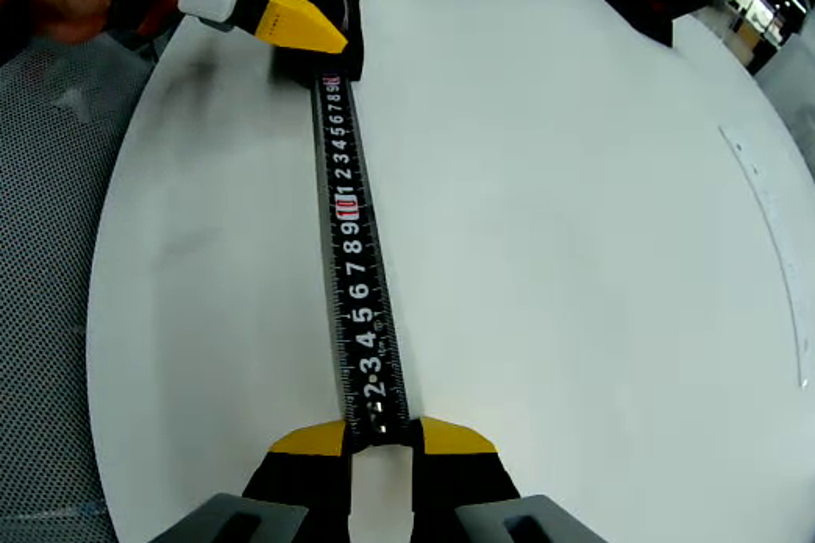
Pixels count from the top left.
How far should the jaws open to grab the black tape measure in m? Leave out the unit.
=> 0.021
